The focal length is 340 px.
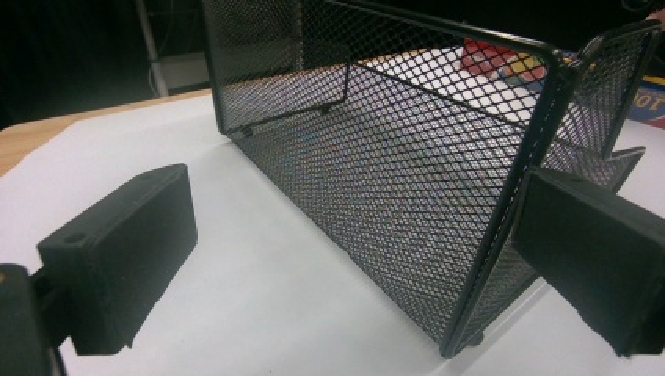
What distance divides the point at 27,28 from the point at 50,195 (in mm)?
1753

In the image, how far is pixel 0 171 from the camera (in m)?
0.328

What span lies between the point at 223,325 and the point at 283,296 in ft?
0.121

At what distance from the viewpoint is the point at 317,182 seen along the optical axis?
239mm

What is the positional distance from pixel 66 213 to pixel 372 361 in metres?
0.257

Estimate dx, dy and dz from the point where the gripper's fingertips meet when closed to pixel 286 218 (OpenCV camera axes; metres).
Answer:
(-0.041, 0.028, 0.159)

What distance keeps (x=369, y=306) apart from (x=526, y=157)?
0.139 metres

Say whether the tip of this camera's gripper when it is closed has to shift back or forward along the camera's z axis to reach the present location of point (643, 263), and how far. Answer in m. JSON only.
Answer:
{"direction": "back", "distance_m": 0.050}

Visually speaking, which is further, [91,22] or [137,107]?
[91,22]

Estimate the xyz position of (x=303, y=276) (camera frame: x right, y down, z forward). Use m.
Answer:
(-0.019, 0.057, 0.221)

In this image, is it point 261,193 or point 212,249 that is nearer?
point 212,249

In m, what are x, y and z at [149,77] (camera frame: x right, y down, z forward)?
(-0.915, -0.555, 1.691)

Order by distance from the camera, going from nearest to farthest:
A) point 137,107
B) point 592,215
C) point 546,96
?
point 592,215 → point 546,96 → point 137,107

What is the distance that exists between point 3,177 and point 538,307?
440 mm

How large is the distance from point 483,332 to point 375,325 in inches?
2.39

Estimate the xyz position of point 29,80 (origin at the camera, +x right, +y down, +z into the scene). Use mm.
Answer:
(-1396, -496, 1555)

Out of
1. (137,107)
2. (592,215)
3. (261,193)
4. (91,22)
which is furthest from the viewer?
(91,22)

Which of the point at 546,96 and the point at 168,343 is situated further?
the point at 168,343

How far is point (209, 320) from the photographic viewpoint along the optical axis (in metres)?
0.193

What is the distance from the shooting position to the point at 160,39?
1.617 meters

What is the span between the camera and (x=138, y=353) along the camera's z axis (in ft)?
0.579

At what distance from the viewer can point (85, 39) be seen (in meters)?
1.594

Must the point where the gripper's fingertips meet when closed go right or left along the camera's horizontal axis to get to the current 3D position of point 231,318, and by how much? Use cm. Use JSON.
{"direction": "left", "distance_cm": 6.3}

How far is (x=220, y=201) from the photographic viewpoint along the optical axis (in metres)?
0.284

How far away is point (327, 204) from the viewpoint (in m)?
0.237

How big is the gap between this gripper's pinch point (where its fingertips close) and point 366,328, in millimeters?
119

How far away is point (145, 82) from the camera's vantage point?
1.709 m
